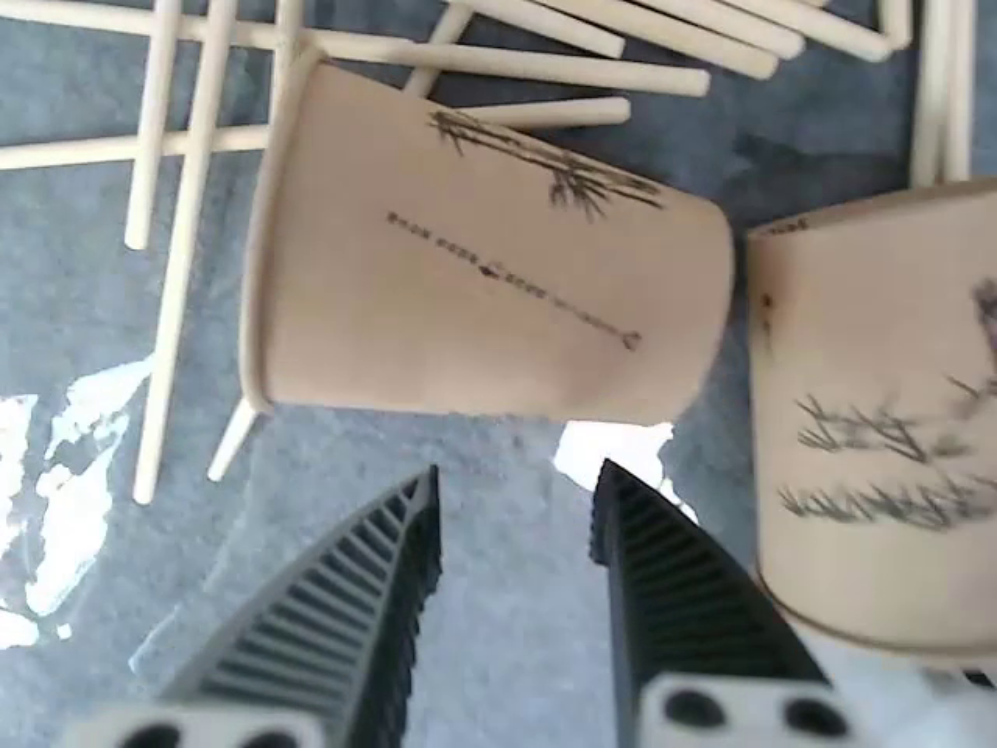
Prompt: how long is the bamboo-print cup at (447, 264) actually, not in the image
Tell me briefly.
Response: around 9.1 cm

Prompt: the bamboo-print cup at (447, 264) how wide
Tell me briefly.
Response: It measures about 6.0 cm.

Prompt: What's the distance to the bamboo-print cup at (447, 264) from the camera position? Tell me briefly.
Response: It's 13.1 cm away.

